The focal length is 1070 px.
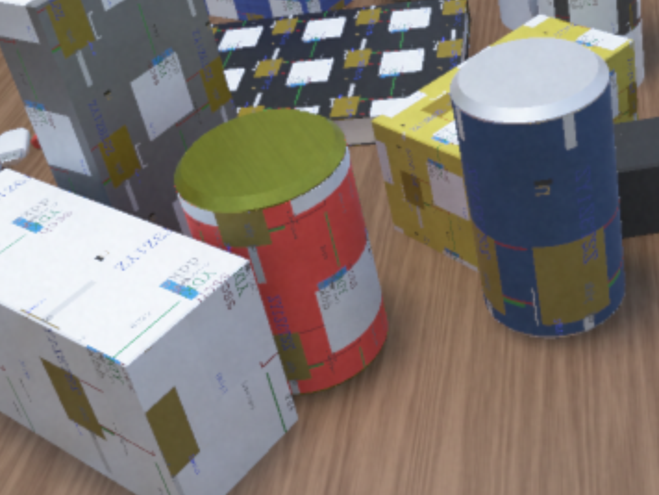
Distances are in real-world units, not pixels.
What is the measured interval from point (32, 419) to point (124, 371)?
126mm

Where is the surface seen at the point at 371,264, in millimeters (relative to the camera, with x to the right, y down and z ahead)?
(19, 7, 476)

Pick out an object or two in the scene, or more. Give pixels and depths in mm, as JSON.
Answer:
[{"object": "box", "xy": [104, 336], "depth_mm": 403}, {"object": "can", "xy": [541, 184], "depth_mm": 425}, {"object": "plug", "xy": [13, 147], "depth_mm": 715}]

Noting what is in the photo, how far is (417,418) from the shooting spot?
462 millimetres

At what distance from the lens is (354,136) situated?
2.104ft

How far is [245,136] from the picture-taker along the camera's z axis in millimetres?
459

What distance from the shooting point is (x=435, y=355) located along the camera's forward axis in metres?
0.489

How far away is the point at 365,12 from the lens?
745 millimetres

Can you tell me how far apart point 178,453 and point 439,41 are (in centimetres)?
36.3

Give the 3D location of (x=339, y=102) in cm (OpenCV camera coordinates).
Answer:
(0.6, -8.8, 64.9)

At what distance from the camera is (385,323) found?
0.499 metres

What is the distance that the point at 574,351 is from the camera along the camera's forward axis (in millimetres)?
472

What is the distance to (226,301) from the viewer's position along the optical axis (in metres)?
0.419
